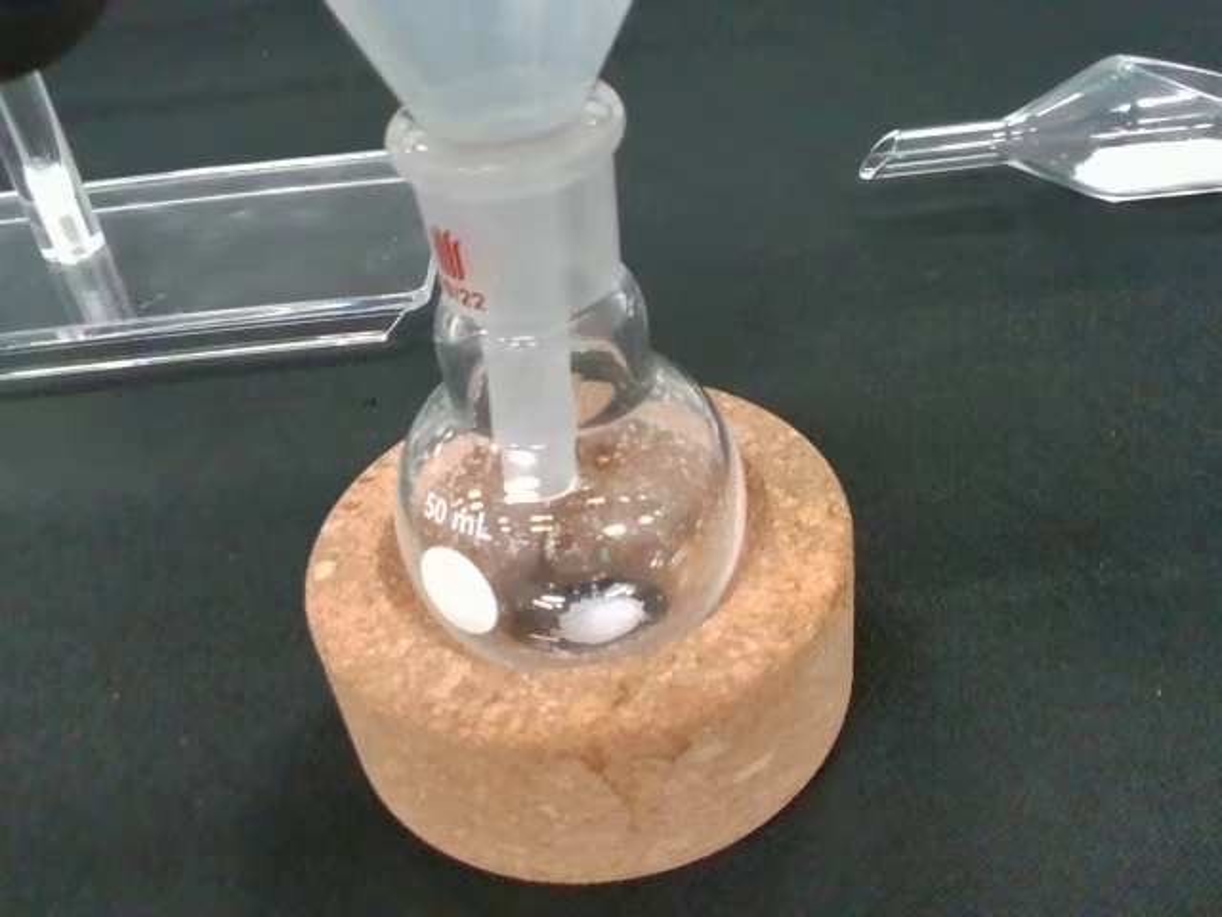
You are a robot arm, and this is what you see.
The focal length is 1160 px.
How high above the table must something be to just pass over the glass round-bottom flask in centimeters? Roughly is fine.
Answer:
Its top is 7 cm up.
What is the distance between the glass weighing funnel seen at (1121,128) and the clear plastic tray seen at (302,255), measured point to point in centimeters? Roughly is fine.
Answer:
They're about 21 cm apart.
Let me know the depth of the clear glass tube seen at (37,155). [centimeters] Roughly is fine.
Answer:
29 cm.
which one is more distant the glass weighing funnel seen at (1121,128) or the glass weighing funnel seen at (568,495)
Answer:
The glass weighing funnel seen at (1121,128) is further away.
